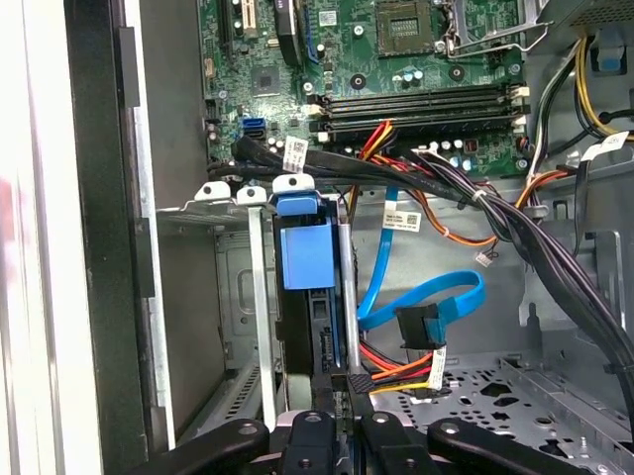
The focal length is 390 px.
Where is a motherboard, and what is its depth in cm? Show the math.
Position in the image: (315, 71)
Opposite edges: (204, 88), (525, 88)
Size in pixels = 525 - 204 = 321 px
Physical size ≈ 23.9 cm
Distance = focal length · physical size / size in pixels = 390 · 23.9 / 321 = 29.0 cm
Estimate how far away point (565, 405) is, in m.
0.225
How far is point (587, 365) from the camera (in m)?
0.247
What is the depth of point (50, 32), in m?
0.332
